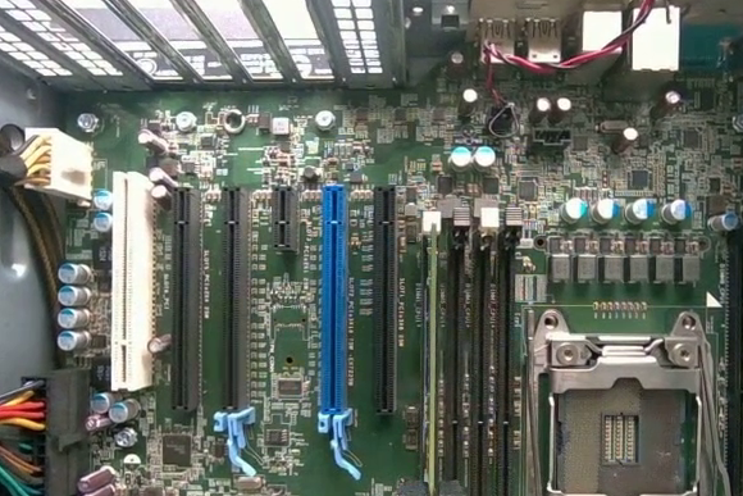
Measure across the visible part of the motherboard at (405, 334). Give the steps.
True size: about 26.8 cm
Edge pixels: (69, 338), (728, 332)
Apparent size = sqrt((728 - 69)^2 + (338 - 332)^2) = 659 px
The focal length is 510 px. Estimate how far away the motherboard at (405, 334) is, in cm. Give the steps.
Distance = focal length * true size / apparent size = 510 * 26.8 / 659 = 20.7 cm
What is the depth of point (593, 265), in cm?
20.1
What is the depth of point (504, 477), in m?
0.204
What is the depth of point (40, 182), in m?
0.185
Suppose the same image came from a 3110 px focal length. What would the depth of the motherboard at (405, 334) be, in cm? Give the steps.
Distance = focal length * true size / apparent size = 3110 * 26.8 / 659 = 126.5 cm
